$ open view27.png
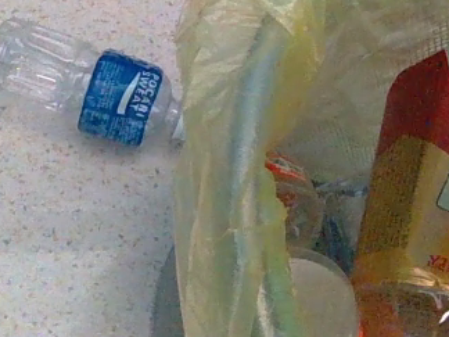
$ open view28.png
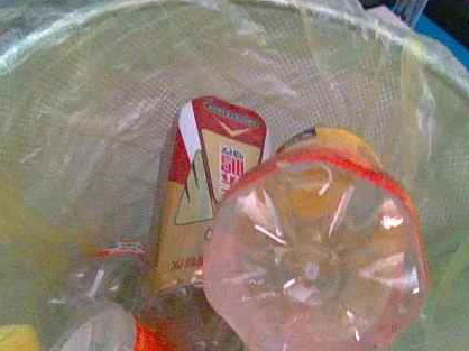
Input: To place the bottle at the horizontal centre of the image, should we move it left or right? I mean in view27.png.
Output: left
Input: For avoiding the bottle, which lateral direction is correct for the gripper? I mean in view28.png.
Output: left
